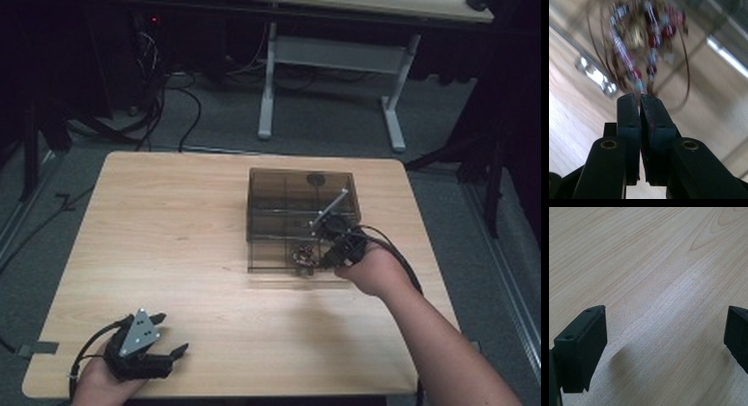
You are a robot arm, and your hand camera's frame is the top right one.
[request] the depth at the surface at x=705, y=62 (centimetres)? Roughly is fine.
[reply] Somewhere near 18 centimetres.
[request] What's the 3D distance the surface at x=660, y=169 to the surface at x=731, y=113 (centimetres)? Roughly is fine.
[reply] I get 13 centimetres.
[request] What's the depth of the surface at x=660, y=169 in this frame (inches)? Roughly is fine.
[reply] Roughly 3 inches from the viewpoint.
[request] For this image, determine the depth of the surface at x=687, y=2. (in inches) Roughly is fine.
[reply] Maybe 7 inches.
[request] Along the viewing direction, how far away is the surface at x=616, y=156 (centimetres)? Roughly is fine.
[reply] About 7 centimetres from the camera.
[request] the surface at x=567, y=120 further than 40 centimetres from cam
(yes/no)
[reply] No.
